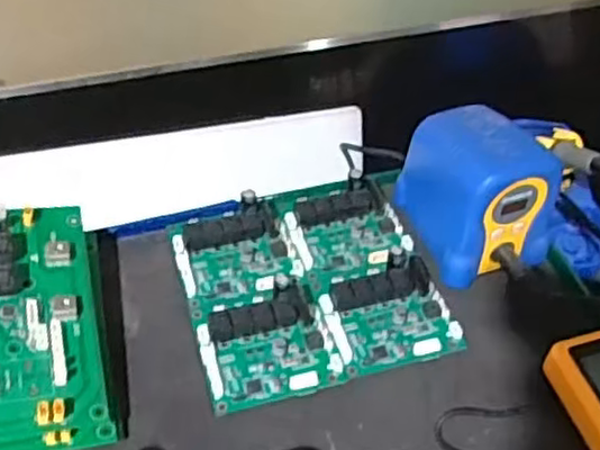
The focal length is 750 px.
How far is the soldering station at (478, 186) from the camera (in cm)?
59.2
